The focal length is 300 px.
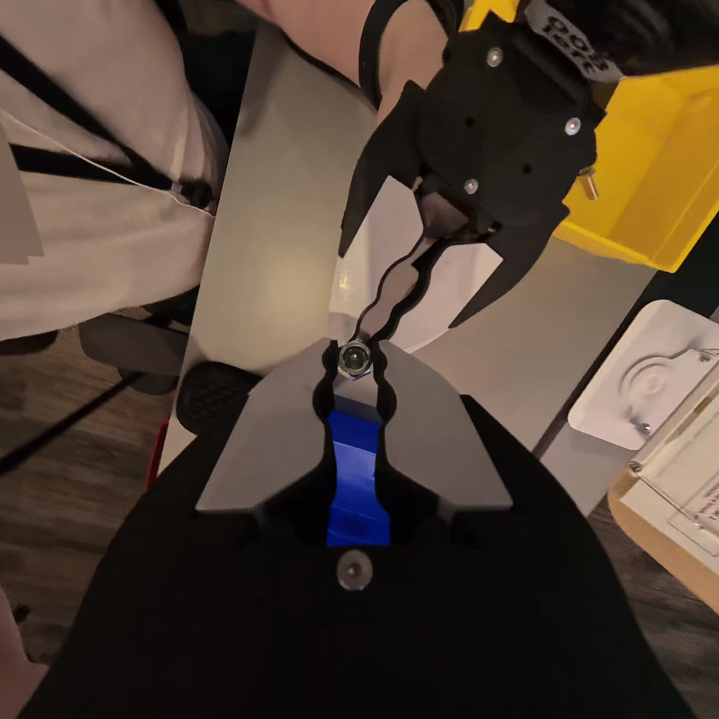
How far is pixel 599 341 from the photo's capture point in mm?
451

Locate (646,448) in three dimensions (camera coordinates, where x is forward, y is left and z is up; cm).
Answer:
(35.1, -33.4, -10.4)

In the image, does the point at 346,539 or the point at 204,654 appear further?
the point at 346,539

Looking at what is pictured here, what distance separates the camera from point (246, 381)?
440 mm

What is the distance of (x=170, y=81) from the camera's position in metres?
0.284

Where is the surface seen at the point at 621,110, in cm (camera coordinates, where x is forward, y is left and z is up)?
(35.2, -30.7, 29.1)

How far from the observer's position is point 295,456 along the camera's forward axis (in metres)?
0.075

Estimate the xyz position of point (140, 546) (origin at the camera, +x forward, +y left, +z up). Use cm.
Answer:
(5.7, 4.1, -3.5)

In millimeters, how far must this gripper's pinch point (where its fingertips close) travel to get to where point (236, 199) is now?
335

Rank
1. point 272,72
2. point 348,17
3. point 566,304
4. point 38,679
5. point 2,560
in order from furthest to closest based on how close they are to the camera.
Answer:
1. point 2,560
2. point 566,304
3. point 272,72
4. point 348,17
5. point 38,679

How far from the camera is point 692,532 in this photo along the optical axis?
0.319m

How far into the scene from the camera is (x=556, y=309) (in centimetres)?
43.4

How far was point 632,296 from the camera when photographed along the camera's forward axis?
0.429 metres

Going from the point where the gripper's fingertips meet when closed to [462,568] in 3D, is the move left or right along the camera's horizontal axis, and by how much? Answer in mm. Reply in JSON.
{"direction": "right", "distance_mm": 19}

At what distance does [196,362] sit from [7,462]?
56.7 centimetres

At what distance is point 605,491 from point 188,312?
2.736ft

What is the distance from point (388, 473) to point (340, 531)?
50.9cm

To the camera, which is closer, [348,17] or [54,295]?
[348,17]

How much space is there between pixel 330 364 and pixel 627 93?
50.0 cm

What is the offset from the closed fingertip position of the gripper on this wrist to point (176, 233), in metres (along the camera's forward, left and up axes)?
(0.205, 0.211, 0.140)

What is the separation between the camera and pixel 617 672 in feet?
0.133

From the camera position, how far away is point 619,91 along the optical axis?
13.63 inches

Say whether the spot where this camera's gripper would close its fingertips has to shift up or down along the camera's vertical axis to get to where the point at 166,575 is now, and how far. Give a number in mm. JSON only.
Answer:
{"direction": "down", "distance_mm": 44}

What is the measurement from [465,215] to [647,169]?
41.5cm

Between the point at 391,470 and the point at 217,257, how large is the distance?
0.411 metres

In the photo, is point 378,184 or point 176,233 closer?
point 378,184

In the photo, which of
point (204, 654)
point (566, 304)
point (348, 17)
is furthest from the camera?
point (566, 304)
